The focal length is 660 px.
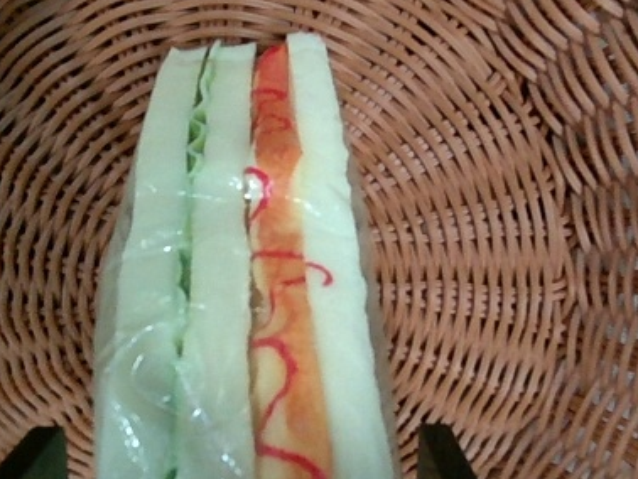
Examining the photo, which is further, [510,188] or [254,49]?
[510,188]

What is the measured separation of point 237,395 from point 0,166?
0.131 metres

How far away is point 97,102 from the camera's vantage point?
0.669 feet

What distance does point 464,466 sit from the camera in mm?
128

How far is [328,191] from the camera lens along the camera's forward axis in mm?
150

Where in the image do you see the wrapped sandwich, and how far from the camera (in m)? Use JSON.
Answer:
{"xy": [250, 365], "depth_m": 0.121}

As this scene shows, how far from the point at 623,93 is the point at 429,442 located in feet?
0.366

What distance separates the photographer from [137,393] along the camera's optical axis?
11.9 centimetres

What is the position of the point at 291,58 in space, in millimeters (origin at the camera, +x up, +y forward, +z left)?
(50, 179, 8)

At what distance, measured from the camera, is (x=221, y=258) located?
0.441 ft

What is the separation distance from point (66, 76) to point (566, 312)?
176mm

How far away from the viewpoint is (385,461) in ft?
0.388

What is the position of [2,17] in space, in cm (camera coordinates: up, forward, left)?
(6.8, 19.9, 9.7)

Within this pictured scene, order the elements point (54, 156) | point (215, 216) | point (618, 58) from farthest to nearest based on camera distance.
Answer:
1. point (54, 156)
2. point (618, 58)
3. point (215, 216)

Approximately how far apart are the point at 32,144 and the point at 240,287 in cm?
11.2

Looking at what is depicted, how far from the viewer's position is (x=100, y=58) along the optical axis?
20.1 centimetres

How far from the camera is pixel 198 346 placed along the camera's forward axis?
123 millimetres

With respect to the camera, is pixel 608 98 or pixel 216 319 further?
pixel 608 98

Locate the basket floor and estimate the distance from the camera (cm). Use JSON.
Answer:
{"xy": [546, 145], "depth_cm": 20.5}
